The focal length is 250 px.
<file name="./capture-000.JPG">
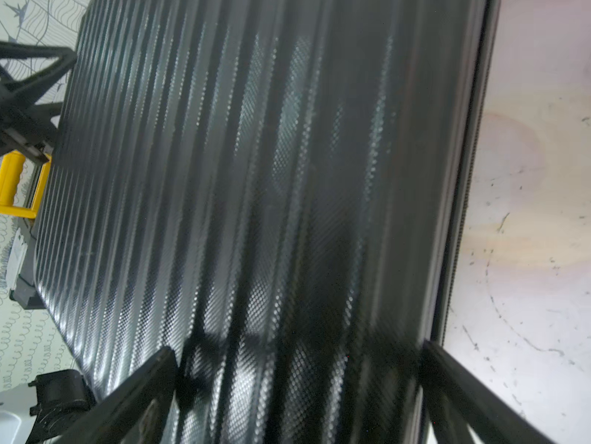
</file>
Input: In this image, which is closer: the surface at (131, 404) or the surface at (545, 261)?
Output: The surface at (131, 404).
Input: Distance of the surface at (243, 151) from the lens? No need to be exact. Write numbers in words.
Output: Nine centimetres.
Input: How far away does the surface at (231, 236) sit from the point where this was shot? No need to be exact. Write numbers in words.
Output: Nine centimetres.
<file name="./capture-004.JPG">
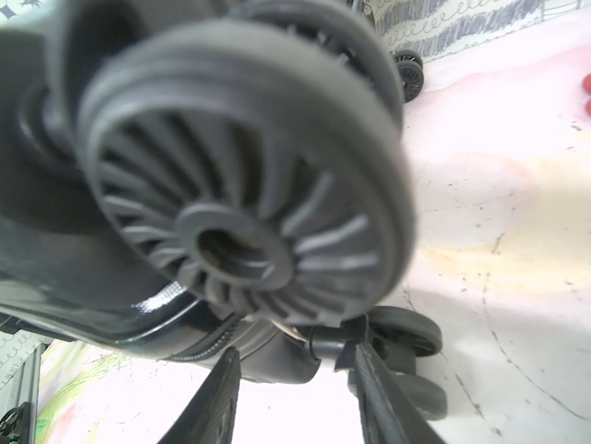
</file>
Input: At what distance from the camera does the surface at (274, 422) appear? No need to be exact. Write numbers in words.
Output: Nineteen centimetres.
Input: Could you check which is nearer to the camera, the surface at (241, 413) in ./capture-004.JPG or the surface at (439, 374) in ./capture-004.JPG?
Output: The surface at (439, 374) in ./capture-004.JPG.
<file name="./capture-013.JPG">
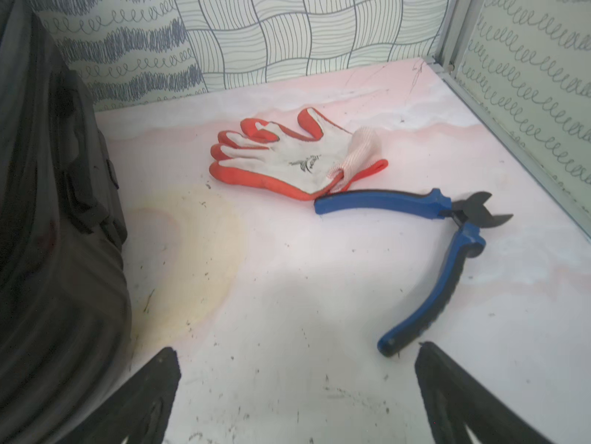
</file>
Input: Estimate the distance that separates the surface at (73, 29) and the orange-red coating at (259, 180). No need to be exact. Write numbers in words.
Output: Thirty-four centimetres.
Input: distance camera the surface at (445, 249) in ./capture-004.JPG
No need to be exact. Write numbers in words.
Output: Twenty centimetres.
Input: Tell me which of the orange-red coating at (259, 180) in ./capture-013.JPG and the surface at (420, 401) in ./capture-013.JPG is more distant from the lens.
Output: The orange-red coating at (259, 180) in ./capture-013.JPG.
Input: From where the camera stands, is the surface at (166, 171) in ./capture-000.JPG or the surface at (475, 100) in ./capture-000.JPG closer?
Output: The surface at (475, 100) in ./capture-000.JPG.
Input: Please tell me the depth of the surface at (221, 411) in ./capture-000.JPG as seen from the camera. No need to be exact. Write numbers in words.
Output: Nine centimetres.
